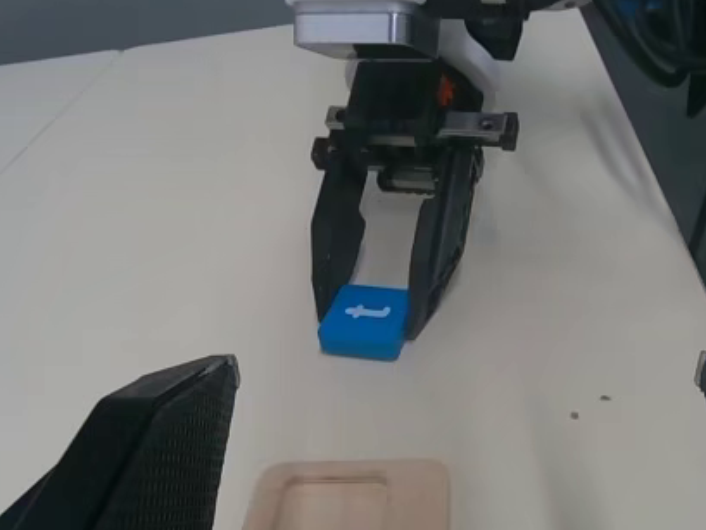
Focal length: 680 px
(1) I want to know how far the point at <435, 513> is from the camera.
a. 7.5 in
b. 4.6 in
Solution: a
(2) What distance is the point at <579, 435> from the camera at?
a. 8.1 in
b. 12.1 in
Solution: a
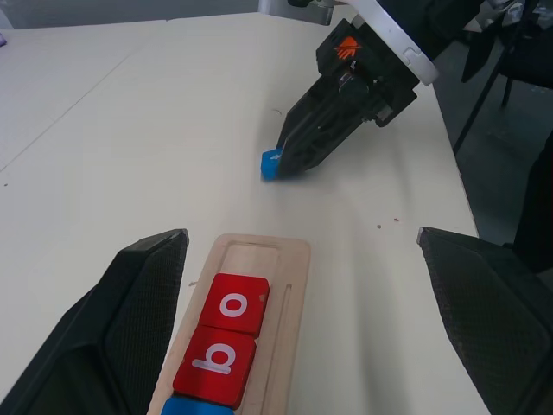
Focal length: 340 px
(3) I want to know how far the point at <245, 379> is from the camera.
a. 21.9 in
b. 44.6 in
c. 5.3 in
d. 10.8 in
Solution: c
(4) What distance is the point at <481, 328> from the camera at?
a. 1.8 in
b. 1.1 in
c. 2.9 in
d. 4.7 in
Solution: c
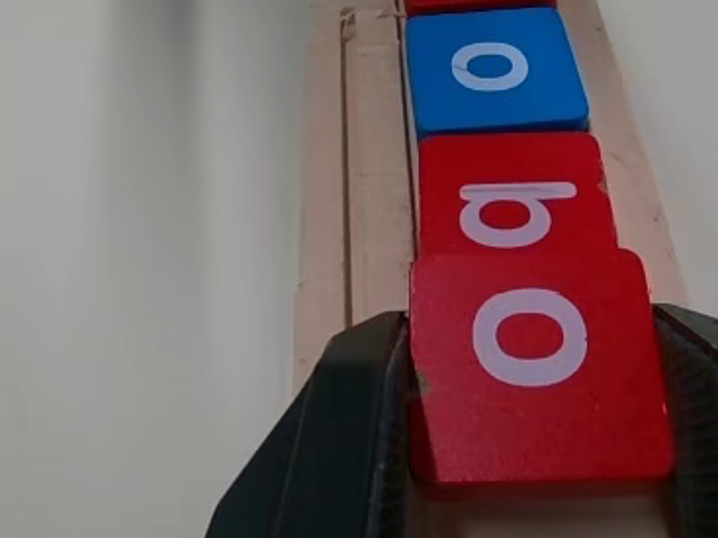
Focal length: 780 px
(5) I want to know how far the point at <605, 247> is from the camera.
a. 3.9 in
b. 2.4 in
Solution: a
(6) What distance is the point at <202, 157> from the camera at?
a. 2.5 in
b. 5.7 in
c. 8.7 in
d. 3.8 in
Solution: b
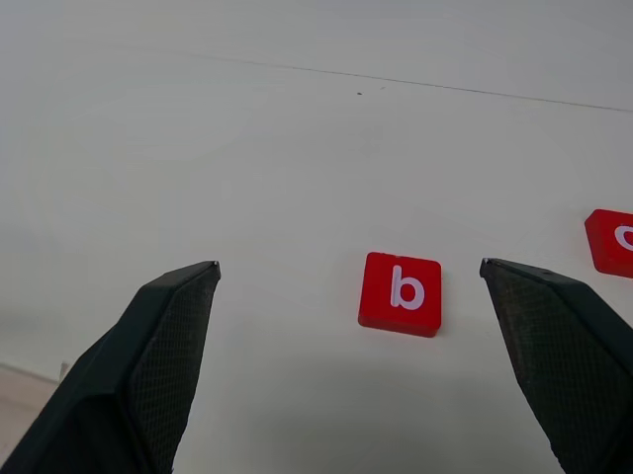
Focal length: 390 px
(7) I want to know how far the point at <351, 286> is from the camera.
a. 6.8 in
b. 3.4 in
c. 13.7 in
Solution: a
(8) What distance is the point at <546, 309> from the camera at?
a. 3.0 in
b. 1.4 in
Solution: a
